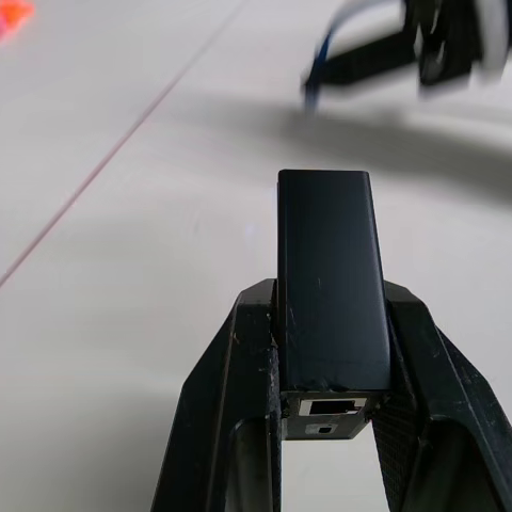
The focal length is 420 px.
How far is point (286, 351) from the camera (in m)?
0.069
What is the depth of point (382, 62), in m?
0.241
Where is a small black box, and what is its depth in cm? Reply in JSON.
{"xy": [328, 277], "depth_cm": 7.6}
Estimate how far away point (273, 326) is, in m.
0.075
